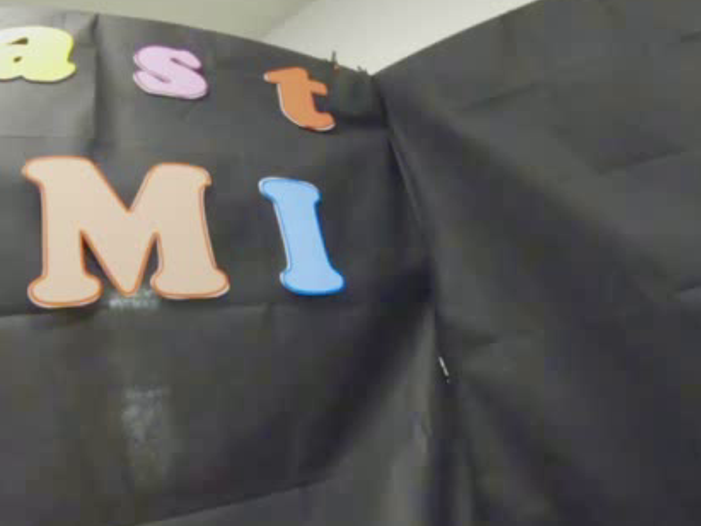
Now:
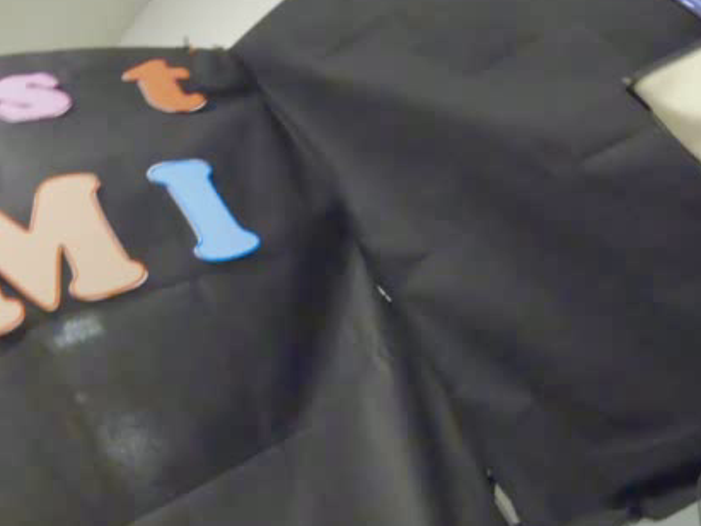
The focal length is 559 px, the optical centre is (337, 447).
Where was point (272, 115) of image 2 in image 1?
[393, 156]
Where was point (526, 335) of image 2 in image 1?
[567, 440]
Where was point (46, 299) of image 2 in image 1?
[126, 284]
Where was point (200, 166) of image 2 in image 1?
[310, 191]
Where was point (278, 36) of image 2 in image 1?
[424, 76]
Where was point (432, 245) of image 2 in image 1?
[509, 329]
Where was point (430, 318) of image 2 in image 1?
[480, 403]
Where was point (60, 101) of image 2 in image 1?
[197, 85]
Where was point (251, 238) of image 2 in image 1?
[337, 278]
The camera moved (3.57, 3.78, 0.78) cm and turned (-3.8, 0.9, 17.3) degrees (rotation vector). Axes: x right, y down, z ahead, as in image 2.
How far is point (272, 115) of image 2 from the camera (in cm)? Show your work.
Match in image 1: (393, 156)
Lens distortion: too large to triangulate
Depth by eye ~ 118.5 cm
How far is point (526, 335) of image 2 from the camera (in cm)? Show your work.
Match in image 1: (567, 440)
Lens distortion: too large to triangulate
Depth by eye ~ 109.9 cm
